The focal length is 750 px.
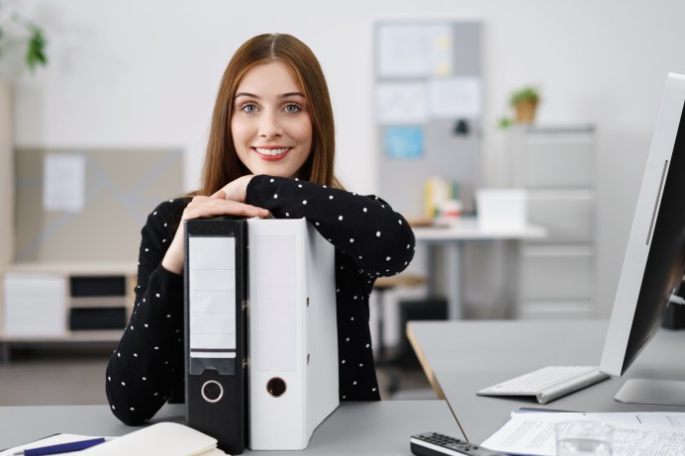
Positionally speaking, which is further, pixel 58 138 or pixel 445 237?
pixel 58 138

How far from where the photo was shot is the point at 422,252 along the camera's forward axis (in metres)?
4.88

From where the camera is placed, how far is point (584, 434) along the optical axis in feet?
2.72

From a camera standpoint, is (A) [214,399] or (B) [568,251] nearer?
(A) [214,399]

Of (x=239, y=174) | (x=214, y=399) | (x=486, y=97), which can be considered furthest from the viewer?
(x=486, y=97)

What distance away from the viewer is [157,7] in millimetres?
4795

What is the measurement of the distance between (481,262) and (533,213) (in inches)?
25.7

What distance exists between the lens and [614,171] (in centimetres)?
480

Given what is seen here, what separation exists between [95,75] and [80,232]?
3.30ft

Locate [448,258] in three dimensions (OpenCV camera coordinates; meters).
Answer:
(0.66, 0.19, 4.64)

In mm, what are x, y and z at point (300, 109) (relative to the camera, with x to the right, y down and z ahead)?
(-71, -201, 1278)

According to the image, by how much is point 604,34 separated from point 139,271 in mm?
4253

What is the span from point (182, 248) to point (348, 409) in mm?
363

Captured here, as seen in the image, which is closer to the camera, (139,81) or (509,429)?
(509,429)

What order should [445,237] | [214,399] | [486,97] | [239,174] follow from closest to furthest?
[214,399] → [239,174] → [445,237] → [486,97]

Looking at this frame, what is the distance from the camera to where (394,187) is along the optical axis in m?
4.76

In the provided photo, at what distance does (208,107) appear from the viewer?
4.84m

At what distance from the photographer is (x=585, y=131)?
170 inches

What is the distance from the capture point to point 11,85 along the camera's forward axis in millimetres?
4782

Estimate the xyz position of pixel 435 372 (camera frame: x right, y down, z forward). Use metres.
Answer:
(0.17, 0.27, 1.39)

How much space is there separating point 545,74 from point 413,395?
90.1 inches

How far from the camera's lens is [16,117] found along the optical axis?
4.80 m

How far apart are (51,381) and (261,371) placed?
3.51 metres
